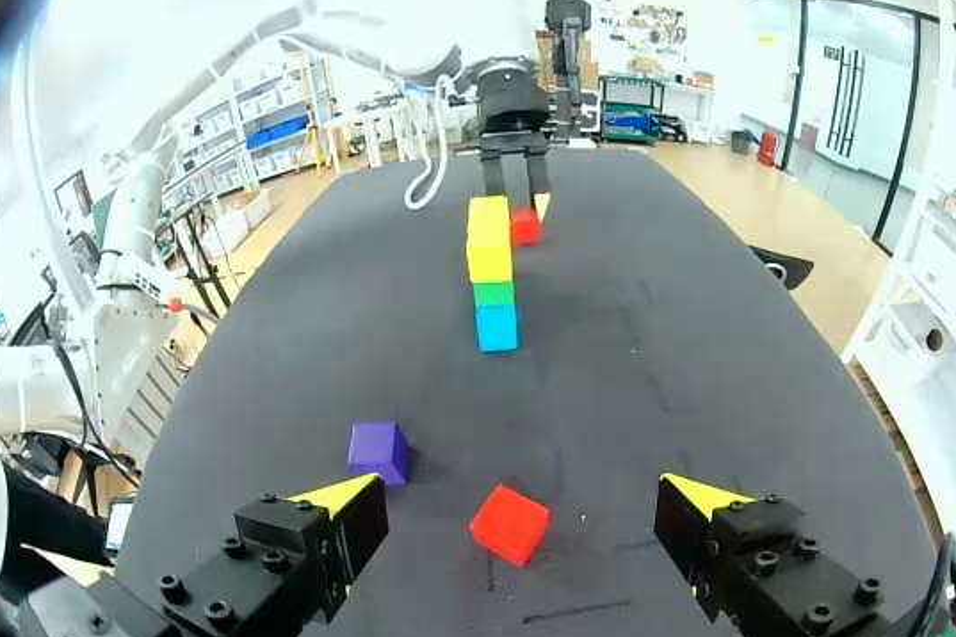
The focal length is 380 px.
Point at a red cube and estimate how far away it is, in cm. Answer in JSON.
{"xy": [510, 525], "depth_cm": 17.2}
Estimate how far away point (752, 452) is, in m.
0.224
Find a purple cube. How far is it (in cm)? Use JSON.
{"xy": [378, 449], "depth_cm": 20.2}
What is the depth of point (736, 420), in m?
0.245
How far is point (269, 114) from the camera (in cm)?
318.4
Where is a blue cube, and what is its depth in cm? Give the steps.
Pixel: (497, 333)
Opposite edges: (495, 307), (498, 350)
Apparent size = √((498 - 495)² + (350 - 307)²) = 43 px
True size ≈ 3.4 cm
Depth = focal length × true size / apparent size = 380 × 3.4 / 43 = 30.0 cm
